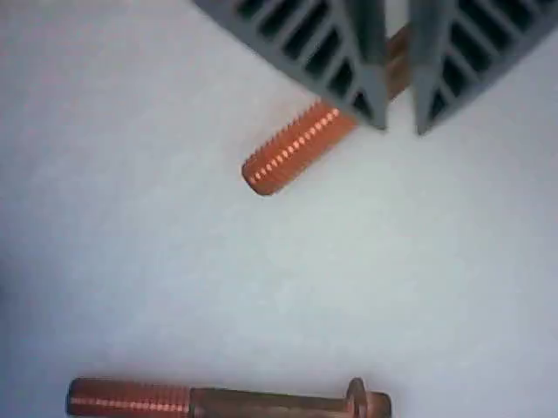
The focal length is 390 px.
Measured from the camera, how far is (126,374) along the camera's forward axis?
17.9 centimetres

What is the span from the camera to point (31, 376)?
0.182 metres

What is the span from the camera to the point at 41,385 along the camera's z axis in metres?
0.181

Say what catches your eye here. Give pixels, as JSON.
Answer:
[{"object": "copper bolt", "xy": [293, 158]}]

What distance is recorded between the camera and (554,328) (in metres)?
0.161
